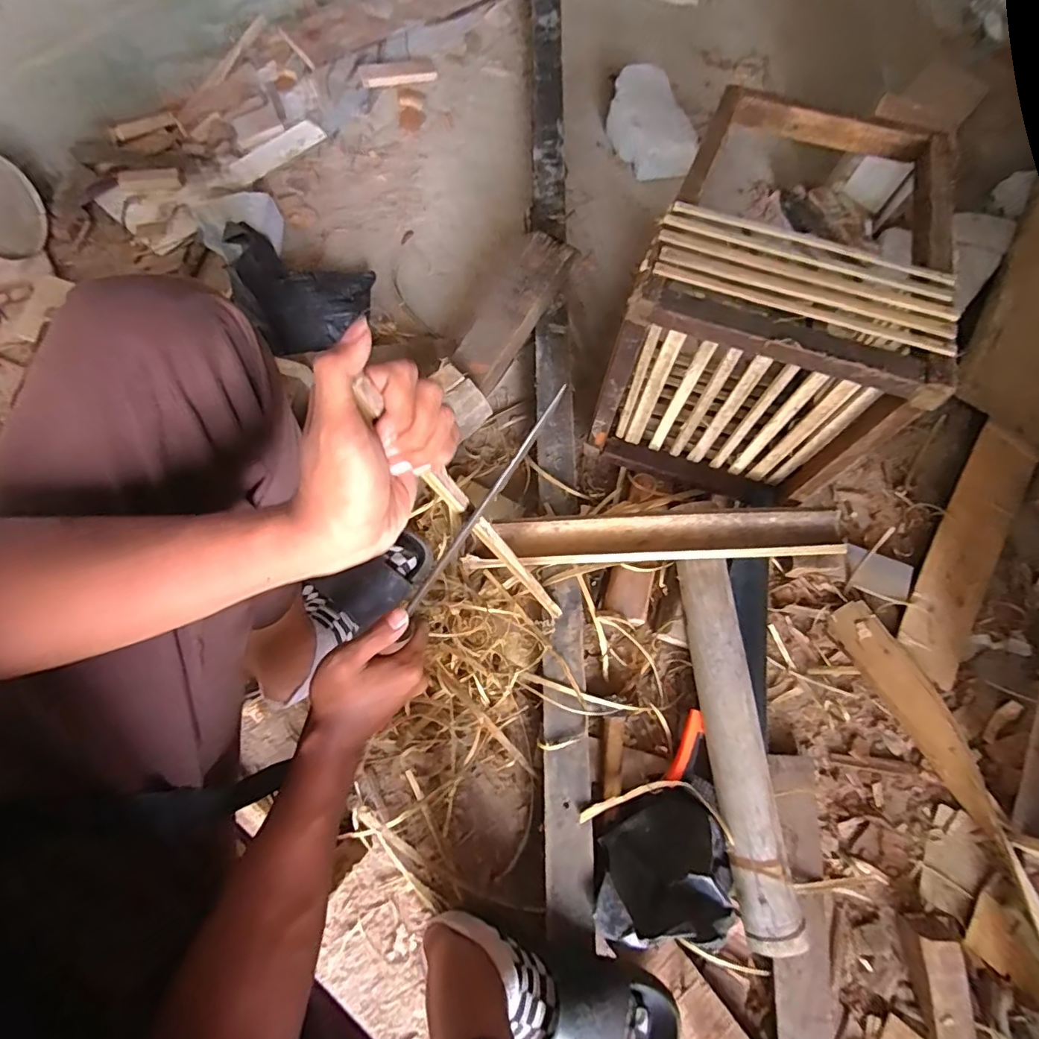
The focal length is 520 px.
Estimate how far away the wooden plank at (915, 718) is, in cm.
69.6
